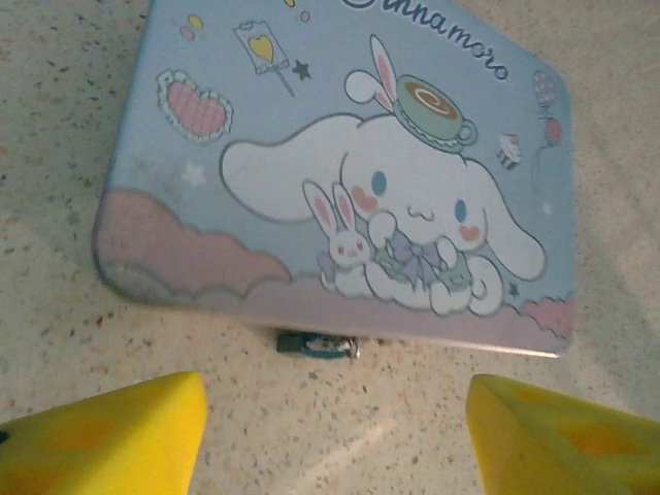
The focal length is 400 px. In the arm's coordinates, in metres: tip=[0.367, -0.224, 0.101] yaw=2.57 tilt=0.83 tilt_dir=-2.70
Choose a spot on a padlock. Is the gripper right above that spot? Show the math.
Padlock: pixel (317, 344)
Spot straight below the gripper: (232, 365)
Error right in the picture ≈ 0.025 m
Error up in the picture ≈ 0.009 m
Picture right, in the arm's axes = (cos(yaw), sin(yaw)) = (cos(2.57), sin(2.57)) = (-0.841, 0.541)
Picture up, in the arm's axes = (-sin(yaw), cos(yaw)) = (-0.541, -0.841)
Move = error right · picture right + error up · picture up = 0.025 · (-0.841, 0.541) + 0.009 · (-0.541, -0.841) = (-0.026, 0.006) m
New position = tip + move = (0.367, -0.224) + (-0.026, 0.006) = (0.341, -0.218) m
Distance to move = √((-0.026)² + 0.006²) = 0.027 m
Lined up (within 0.02 m)? 0.027 ≥ 0.02, so no
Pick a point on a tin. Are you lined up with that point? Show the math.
Tin: pixel (340, 155)
Spot straight below the gripper: (232, 365)
Error right in the picture ≈ 0.008 m
Error up in the picture ≈ 0.066 m
Picture right, in the arm's axes = (cos(yaw), sin(yaw)) = (cos(2.57), sin(2.57)) = (-0.841, 0.541)
Picture up, in the arm's axes = (-sin(yaw), cos(yaw)) = (-0.541, -0.841)
Move = error right · picture right + error up · picture up = 0.008 · (-0.841, 0.541) + 0.066 · (-0.541, -0.841) = (-0.042, -0.051) m
New position = tip + move = (0.367, -0.224) + (-0.042, -0.051) = (0.325, -0.275) m
Distance to move = √((-0.042)² + (-0.051)²) = 0.066 m
Lined up (within 0.02 m)? 0.066 ≥ 0.02, so no
